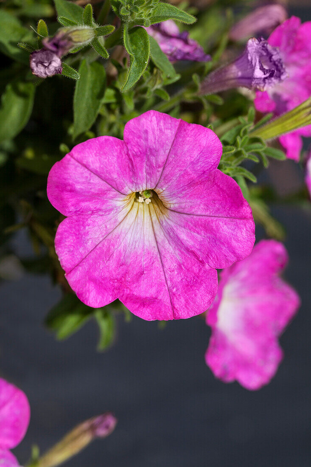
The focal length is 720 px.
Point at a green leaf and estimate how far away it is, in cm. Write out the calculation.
Location: (88, 96)
Endpoints: (74, 138), (95, 62)
Apparent span = sqrt((95 - 74)**2 + (138 - 62)**2) = 79 px
Actual span ~ 2.7 cm
Depth = focal length * actual span / apparent span = 720 * 2.7 / 79 = 24.6 cm
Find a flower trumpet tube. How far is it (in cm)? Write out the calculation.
Location: (248, 70)
Endpoints: (200, 88), (280, 57)
Apparent span = sqrt((280 - 200)**2 + (88 - 57)**2) = 86 px
Actual span ~ 3.1 cm
Depth = focal length * actual span / apparent span = 720 * 3.1 / 86 = 26.0 cm
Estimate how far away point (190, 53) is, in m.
0.264
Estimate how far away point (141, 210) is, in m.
0.262
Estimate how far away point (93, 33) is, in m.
0.224
